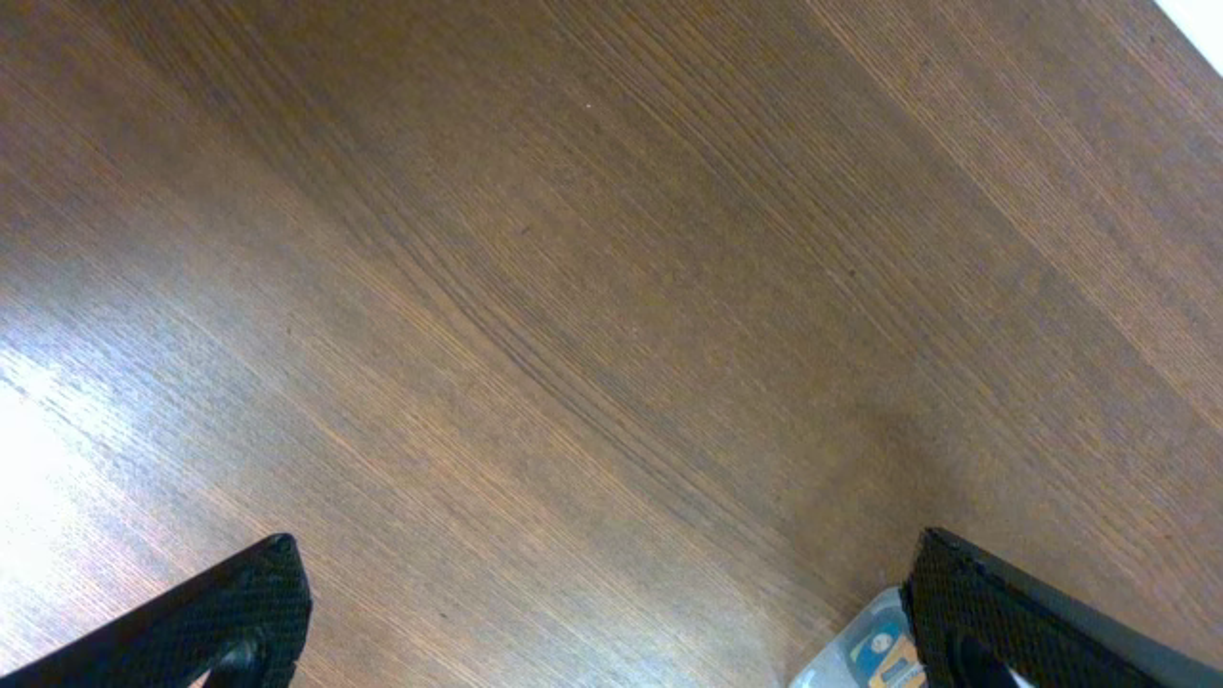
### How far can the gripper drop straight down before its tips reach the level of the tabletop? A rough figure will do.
28cm

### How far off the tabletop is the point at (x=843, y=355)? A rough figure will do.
0cm

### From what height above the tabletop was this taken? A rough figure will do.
37cm

